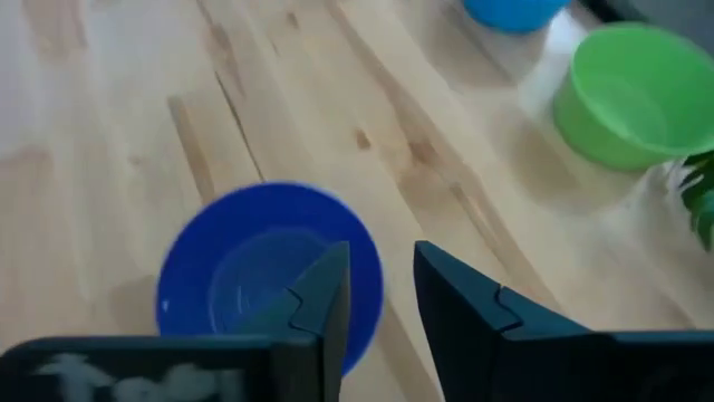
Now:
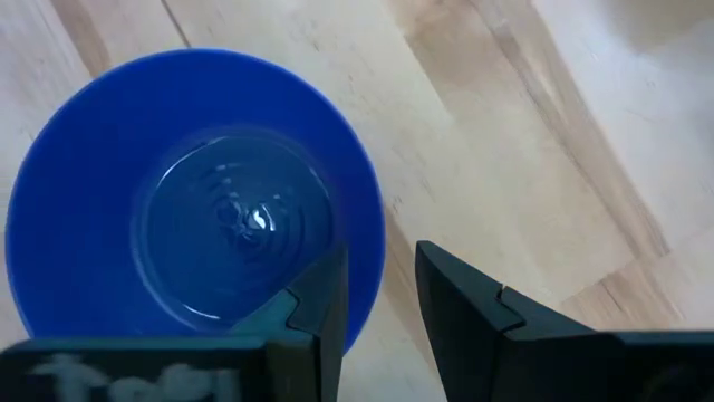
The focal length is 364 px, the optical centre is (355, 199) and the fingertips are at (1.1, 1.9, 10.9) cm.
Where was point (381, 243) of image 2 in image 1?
[380, 300]
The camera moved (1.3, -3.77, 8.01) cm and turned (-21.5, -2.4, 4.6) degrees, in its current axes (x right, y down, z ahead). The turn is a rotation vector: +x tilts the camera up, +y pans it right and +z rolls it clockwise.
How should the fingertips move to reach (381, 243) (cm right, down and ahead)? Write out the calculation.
Same point in image 1: (380, 300)
Lens distortion: small
Corrected for the turn = (380, 300) rotated by (21.5, 2.4, -4.6) degrees = (397, 158)
Disparity in y = 158 − 243 = -85 px
Pixels from centre = 158 − 199 = -41 px
Depth = (focal length × move down − pixels from centre × move ahead) ÷ disparity = (364 × (-3.77) − (-41) × 8.01) ÷ (-85) = (-1372.28 − (-328.41)) ÷ (-85) = -1043.87 ÷ (-85) = 12.3 cm
Right of the camera = (x − centre x) × depth ÷ focal length = (381 − 355) × 12.3 ÷ 364 = 0.9 cm
Down from the camera = (y − centre y) × depth ÷ focal length = (243 − 199) × 12.3 ÷ 364 = 1.5 cm
Offset = (right, down, depth) − fingertips = (0.9, 1.5, 12.3) − (1.1, 1.9, 10.9) = (-0.2, -0.4, 1.4) cm
Would the fingertips close on that exact spot? maybe
